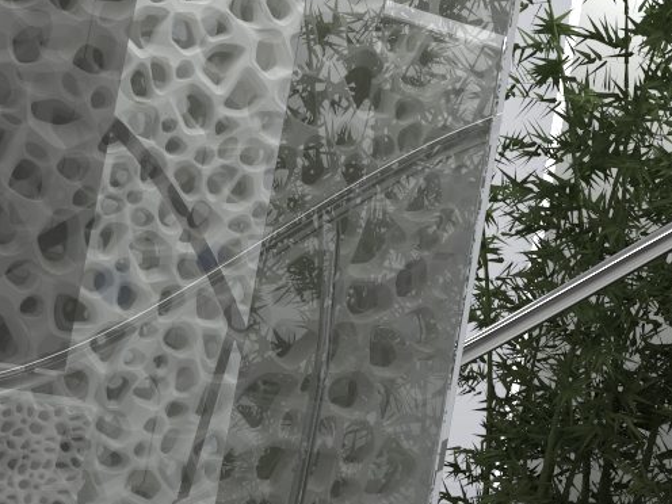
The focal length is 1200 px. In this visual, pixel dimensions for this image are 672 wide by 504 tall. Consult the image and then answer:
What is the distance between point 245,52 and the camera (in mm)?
1775

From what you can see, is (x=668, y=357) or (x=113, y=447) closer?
(x=113, y=447)

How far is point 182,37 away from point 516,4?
1.99ft

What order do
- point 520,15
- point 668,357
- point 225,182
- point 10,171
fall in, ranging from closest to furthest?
point 10,171
point 225,182
point 668,357
point 520,15

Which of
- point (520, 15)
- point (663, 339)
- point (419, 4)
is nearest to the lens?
point (419, 4)

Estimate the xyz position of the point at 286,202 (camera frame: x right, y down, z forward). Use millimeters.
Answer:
(-75, -75, 1822)

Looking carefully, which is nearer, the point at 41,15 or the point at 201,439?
the point at 41,15

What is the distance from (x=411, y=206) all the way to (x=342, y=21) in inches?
12.4

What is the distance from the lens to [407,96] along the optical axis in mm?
1918

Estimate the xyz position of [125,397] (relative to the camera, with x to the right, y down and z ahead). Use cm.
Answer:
(-30, 21, 171)

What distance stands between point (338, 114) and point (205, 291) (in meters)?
0.35

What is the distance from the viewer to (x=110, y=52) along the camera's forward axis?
1672mm

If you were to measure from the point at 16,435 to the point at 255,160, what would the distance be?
526mm

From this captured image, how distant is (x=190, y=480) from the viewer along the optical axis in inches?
69.6

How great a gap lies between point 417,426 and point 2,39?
0.89 metres

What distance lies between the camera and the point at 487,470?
576cm

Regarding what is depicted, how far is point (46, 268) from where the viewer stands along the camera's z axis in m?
1.64

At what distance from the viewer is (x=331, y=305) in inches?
73.6

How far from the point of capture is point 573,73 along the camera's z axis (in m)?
6.49

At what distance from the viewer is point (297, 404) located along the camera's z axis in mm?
1850

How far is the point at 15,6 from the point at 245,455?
0.74m

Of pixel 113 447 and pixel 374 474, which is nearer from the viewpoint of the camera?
pixel 113 447

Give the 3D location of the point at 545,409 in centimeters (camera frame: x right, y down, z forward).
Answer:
(83, 63, 495)
